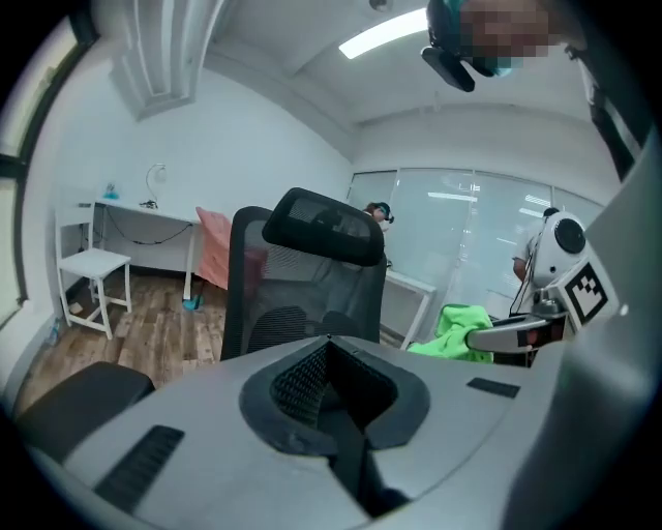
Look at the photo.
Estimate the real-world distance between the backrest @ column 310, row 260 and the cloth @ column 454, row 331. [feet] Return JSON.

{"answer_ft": 1.2}

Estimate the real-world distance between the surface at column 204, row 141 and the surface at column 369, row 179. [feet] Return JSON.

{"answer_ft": 8.4}

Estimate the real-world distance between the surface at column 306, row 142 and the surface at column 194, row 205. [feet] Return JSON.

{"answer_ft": 5.9}

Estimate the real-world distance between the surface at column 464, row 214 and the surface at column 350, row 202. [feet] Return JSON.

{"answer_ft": 6.4}

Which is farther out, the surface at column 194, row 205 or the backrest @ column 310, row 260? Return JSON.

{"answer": "surface at column 194, row 205"}

